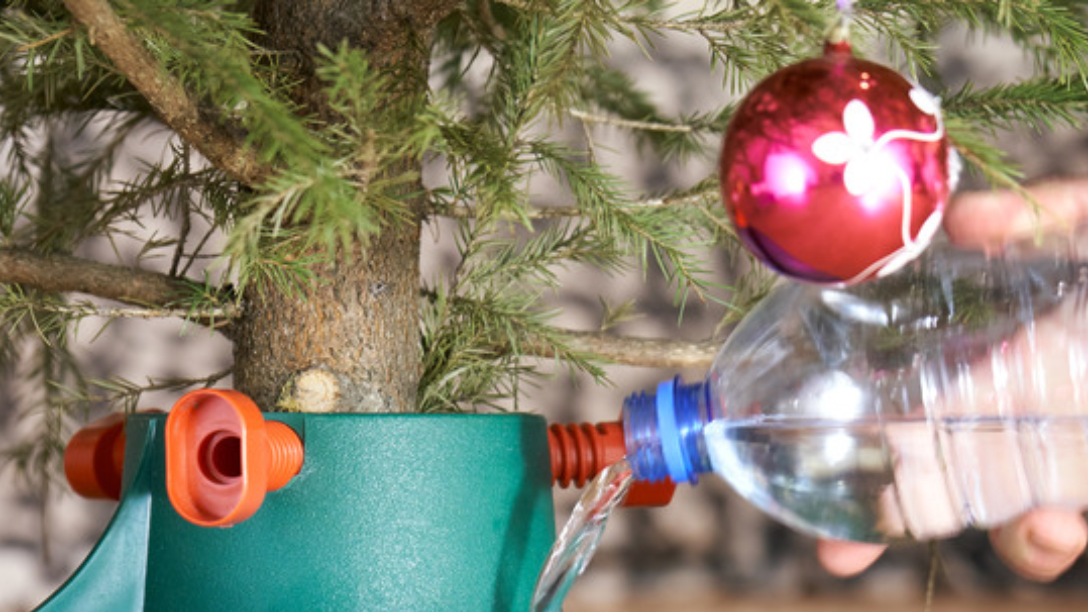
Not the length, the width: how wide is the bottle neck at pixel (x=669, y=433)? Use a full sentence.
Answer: The real width of the bottle neck at pixel (x=669, y=433) is roughly 3 centimetres.
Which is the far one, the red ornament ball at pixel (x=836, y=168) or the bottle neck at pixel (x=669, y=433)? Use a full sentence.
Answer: Looking at the red ornament ball at pixel (x=836, y=168) and the bottle neck at pixel (x=669, y=433), the one further back is the bottle neck.
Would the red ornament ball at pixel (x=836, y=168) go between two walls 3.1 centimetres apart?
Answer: No.
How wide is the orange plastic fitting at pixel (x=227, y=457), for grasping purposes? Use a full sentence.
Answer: Side to side, the width of the orange plastic fitting at pixel (x=227, y=457) is about 4 centimetres.
